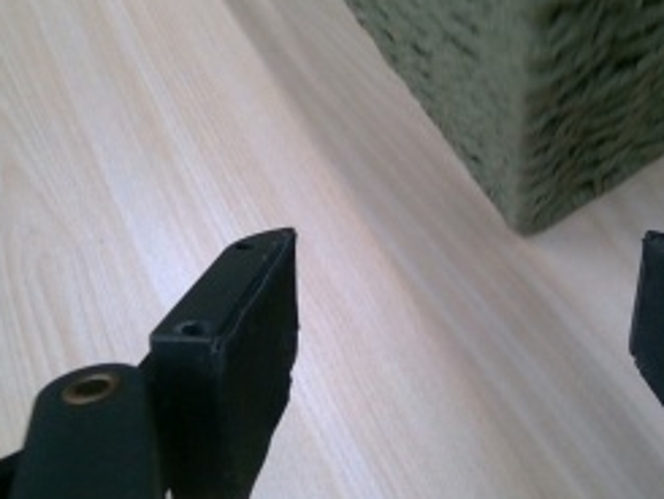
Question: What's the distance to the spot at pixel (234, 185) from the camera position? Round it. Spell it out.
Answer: twenty-four centimetres

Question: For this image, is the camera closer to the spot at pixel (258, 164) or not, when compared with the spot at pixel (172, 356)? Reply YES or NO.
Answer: NO

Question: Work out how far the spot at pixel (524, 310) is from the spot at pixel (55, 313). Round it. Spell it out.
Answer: eighteen centimetres

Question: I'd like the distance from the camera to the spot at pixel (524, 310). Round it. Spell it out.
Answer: nineteen centimetres

